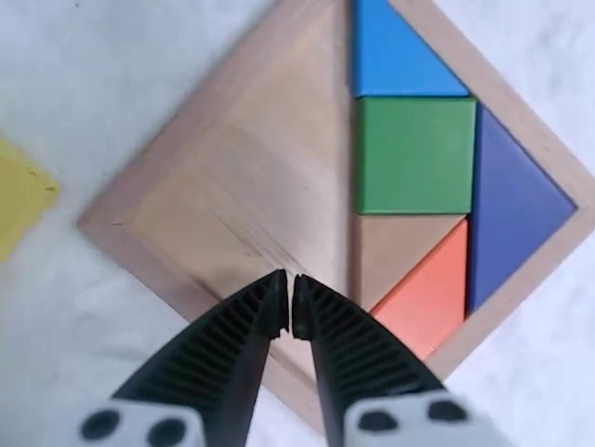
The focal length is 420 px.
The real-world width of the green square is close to 35 millimetres.
